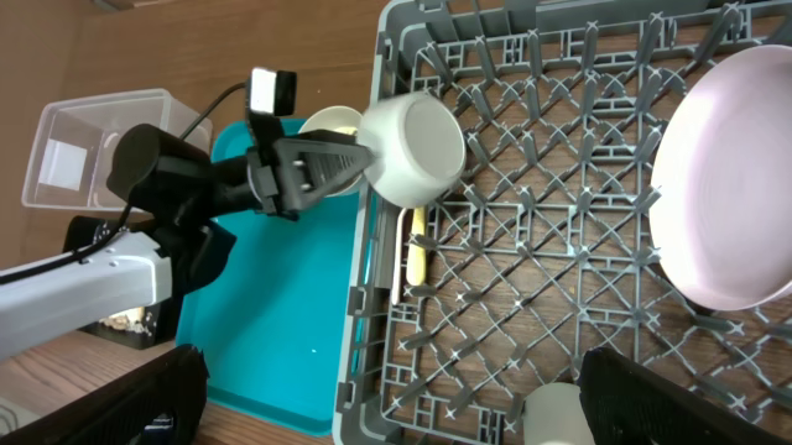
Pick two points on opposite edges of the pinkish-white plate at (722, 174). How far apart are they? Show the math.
Physical size ~ 18.5 cm
Edge pixels: (720, 62), (720, 309)
Size in pixels = 309 - 62 = 247 px
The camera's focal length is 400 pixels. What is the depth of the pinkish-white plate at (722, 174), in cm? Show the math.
Depth = focal length * physical size / size in pixels = 400 * 18.5 / 247 = 30.0 cm
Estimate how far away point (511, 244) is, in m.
0.44
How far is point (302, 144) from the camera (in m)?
0.34
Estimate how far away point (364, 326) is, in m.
0.42
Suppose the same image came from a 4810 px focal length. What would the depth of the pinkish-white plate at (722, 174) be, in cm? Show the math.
Depth = focal length * physical size / size in pixels = 4810 * 18.5 / 247 = 360.3 cm
